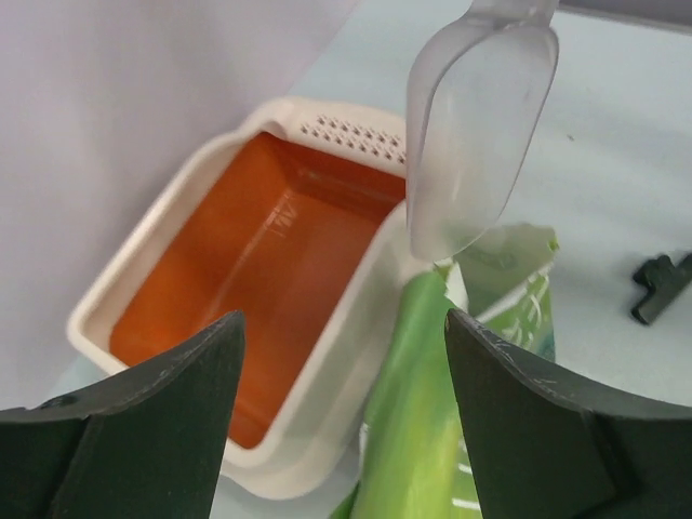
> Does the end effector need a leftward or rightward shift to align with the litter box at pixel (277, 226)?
left
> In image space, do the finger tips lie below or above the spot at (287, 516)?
above
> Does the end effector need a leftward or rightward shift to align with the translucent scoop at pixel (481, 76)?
right
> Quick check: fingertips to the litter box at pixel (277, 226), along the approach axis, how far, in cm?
32.0
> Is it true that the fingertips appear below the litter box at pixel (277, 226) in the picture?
yes
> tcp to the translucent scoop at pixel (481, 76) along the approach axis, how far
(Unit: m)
0.075
